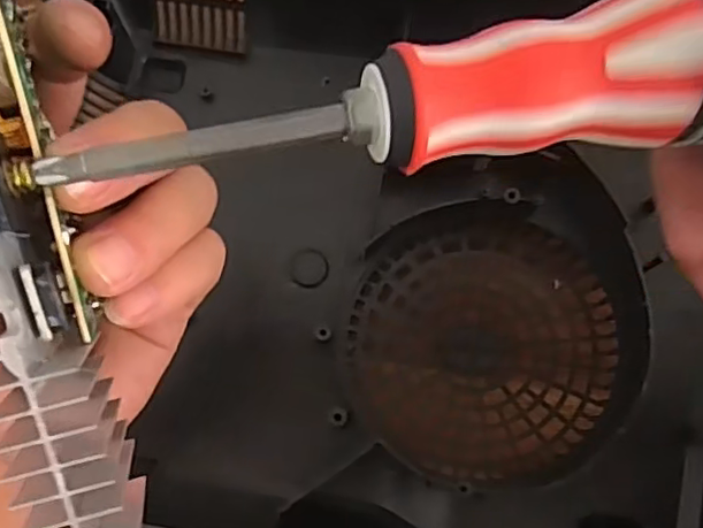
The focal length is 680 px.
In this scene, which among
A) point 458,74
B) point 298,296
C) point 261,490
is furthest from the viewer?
point 298,296

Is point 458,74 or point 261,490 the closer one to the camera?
point 458,74

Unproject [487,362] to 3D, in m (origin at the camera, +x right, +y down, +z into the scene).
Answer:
(0.063, 0.048, 0.327)

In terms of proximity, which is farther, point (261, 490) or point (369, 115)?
point (261, 490)

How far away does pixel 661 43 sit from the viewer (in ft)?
0.499

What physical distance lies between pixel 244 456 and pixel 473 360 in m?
0.118

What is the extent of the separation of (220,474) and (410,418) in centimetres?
9.3

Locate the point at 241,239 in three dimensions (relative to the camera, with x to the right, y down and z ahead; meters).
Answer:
(-0.055, -0.010, 0.338)

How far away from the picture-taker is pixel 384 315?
1.089 feet

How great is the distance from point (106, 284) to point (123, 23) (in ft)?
0.812

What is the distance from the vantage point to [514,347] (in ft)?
1.084

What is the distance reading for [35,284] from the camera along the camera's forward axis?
0.132 metres

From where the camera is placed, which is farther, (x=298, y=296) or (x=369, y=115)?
(x=298, y=296)

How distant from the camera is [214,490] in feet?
0.989

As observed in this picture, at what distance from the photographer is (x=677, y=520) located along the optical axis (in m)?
0.294

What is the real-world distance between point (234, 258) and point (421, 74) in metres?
0.205

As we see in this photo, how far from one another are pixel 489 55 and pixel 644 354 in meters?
0.192

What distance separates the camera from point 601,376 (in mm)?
324

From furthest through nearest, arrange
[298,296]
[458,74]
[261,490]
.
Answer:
[298,296]
[261,490]
[458,74]

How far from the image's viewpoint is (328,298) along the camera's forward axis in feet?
1.093

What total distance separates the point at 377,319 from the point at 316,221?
0.057 metres

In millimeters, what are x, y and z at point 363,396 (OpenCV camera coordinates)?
(5, 63, 317)

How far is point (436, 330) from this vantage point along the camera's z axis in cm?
33.0
